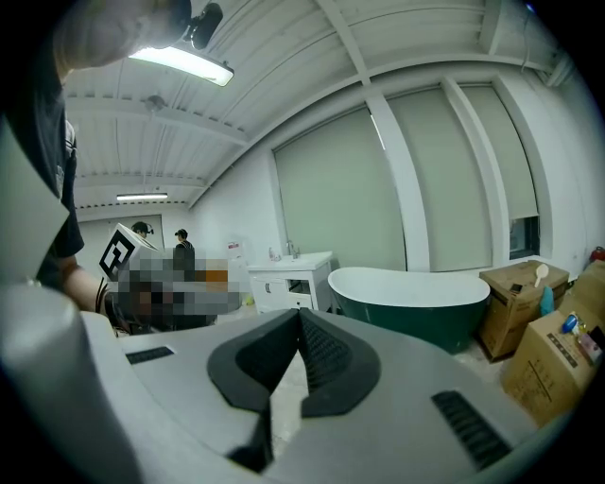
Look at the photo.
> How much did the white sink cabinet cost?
Can't tell from the photo.
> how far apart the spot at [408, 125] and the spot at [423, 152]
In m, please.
I'd say 0.38 meters.
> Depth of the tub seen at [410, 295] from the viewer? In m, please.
Approximately 1.10 meters.
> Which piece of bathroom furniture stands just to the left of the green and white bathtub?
A white sink cabinet stands just to the left of the bathtub.
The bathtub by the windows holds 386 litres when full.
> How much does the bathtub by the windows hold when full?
The bathtub holds 386 litres when full.
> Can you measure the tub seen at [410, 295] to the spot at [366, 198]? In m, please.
Straight line: 1.11 meters.
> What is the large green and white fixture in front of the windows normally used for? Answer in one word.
Bathing
